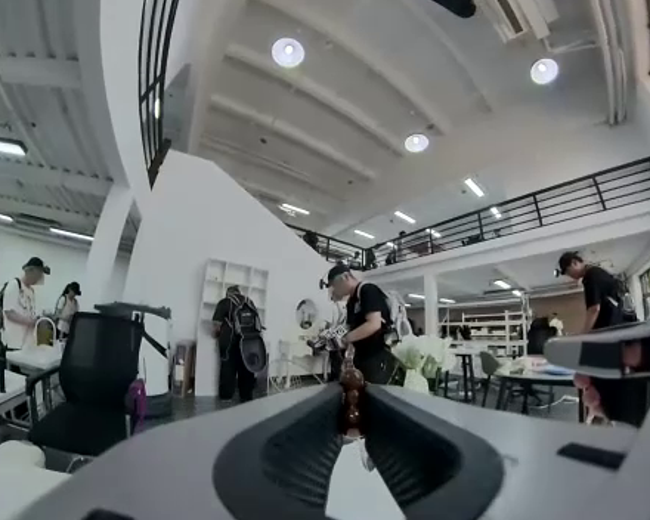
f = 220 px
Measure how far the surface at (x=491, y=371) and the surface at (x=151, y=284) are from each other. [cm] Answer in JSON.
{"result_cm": 481}

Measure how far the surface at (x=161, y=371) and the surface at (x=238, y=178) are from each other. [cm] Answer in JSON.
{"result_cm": 830}

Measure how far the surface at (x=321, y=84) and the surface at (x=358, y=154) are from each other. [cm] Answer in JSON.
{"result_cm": 281}

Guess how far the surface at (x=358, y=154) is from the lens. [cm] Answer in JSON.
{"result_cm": 737}

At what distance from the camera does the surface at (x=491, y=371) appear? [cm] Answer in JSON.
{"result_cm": 194}

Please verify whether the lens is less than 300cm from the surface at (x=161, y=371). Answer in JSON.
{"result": true}

